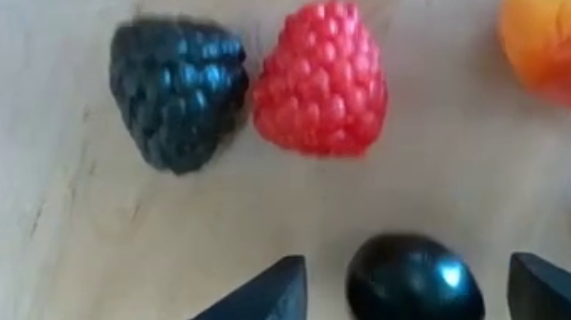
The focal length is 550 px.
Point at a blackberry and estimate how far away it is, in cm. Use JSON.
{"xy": [178, 76], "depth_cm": 8.7}
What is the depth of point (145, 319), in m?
0.114
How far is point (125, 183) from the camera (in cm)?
10.8
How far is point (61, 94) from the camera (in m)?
0.105
